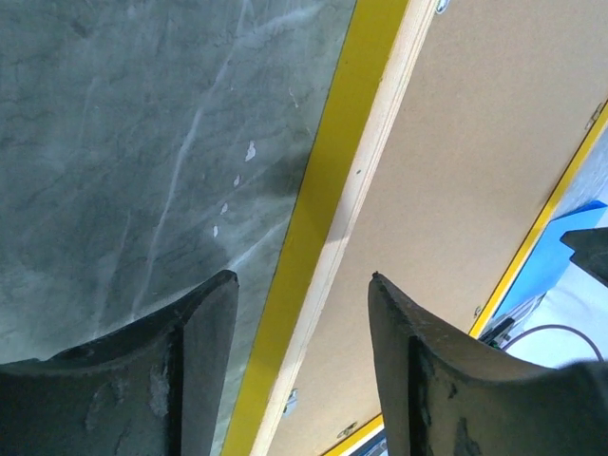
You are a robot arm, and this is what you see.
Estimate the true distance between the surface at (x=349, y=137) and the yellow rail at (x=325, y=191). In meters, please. approx 0.023 m
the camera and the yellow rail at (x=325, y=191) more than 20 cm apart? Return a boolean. false
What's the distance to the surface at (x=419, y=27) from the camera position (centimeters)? Depth: 13.4 cm.
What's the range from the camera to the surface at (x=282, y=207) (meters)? Estimated at 0.161 m.
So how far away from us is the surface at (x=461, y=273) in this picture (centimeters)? Roughly 33.7 cm.
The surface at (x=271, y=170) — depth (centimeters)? Approximately 14.6 cm.
